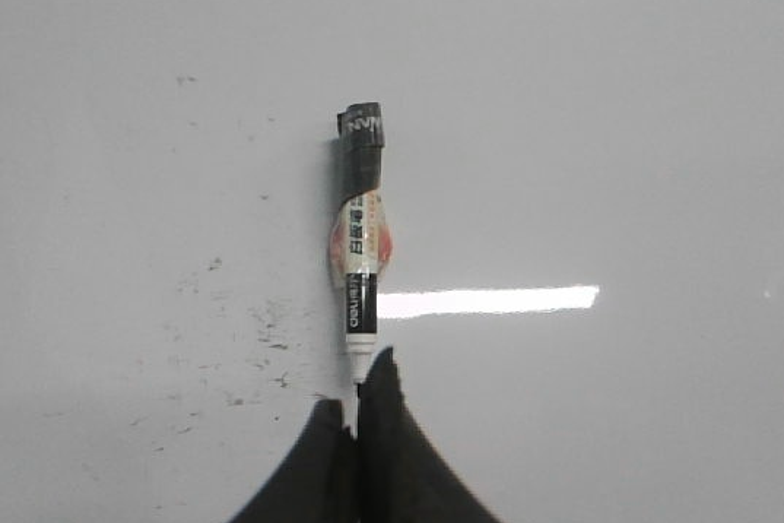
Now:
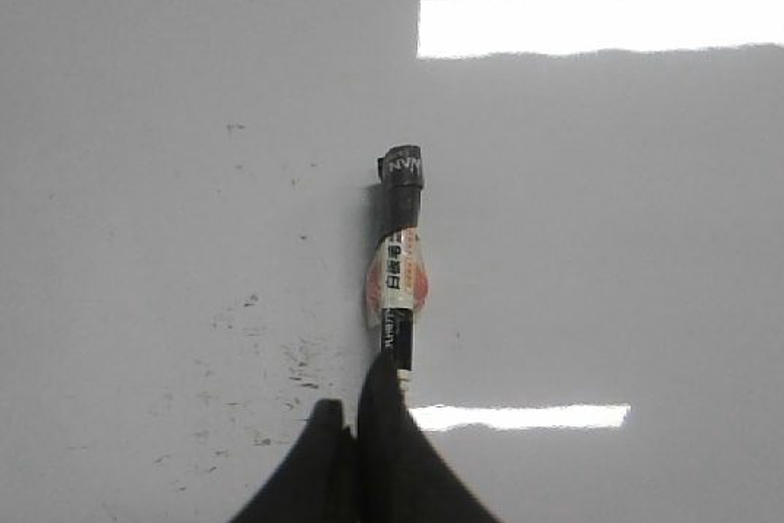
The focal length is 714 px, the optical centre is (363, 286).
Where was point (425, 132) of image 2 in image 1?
[385, 80]
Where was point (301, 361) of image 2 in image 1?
[269, 323]
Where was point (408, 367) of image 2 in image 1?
[374, 330]
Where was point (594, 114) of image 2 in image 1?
[558, 56]
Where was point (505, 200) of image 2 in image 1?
[468, 151]
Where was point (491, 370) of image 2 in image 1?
[453, 324]
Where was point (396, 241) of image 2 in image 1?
[358, 205]
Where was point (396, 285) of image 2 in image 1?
[359, 250]
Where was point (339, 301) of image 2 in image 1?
[303, 261]
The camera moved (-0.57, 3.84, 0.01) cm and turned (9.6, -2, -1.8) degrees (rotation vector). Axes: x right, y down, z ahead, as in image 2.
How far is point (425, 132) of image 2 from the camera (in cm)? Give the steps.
In image 1: (385, 80)
Lens distortion: small
With the camera's turn undone = (385, 80) rotated by (-9.6, 2, 1.8) degrees = (413, 206)
Parallax in y = 206 - 132 = 74 px
Pixels from centre = 206 - 286 = -80 px
Depth = (focal length * move down - pixels from centre * move ahead) / parallax = (714 * 3.84 - (-80) * 0.01) / 74 = (2741.76 - (-0.8)) / 74 = 2742.56 / 74 = 37.1 cm
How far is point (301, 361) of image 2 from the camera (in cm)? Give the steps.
In image 1: (269, 323)
Lens distortion: small
With the camera's turn undone = (269, 323) rotated by (-9.6, 2, 1.8) degrees = (289, 442)
Parallax in y = 442 - 361 = 81 px
Pixels from centre = 442 - 286 = 156 px
Depth = (focal length * move down - pixels from centre * move ahead) / parallax = (714 * 3.84 - 156 * 0.01) / 81 = (2741.76 - 1.56) / 81 = 2740.2 / 81 = 33.8 cm
